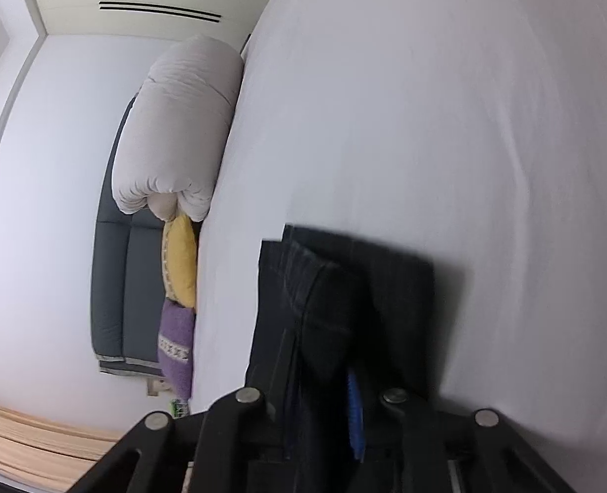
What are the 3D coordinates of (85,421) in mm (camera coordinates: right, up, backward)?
(-1753, -1353, -1636)

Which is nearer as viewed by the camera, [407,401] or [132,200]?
[407,401]

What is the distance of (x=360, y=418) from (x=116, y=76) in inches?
110.75

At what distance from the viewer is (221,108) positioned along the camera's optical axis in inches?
38.07

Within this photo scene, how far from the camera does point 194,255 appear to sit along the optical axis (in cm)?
129.7

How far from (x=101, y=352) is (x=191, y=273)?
1.216 m

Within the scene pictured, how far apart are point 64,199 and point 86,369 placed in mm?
1269

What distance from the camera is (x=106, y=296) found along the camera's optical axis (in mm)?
1772

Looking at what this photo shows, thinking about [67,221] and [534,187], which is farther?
[67,221]

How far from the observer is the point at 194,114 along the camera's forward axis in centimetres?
90.7

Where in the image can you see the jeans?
(342,292)

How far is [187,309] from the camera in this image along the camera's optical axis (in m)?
1.273

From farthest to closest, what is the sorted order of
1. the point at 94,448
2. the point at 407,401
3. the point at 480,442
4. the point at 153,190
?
the point at 94,448
the point at 153,190
the point at 407,401
the point at 480,442

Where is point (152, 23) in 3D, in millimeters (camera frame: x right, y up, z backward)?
(-1324, 1942, -1860)

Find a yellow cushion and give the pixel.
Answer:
(181,257)

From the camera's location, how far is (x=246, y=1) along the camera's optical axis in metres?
1.844

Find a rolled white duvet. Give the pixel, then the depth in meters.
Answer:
[178, 123], 0.886 meters

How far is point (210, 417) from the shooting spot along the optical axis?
0.068m

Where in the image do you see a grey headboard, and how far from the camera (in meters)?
(114, 272), 1.811 meters

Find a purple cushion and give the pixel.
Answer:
(176, 346)

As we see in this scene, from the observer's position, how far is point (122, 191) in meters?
0.945

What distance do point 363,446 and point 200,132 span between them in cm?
102.6
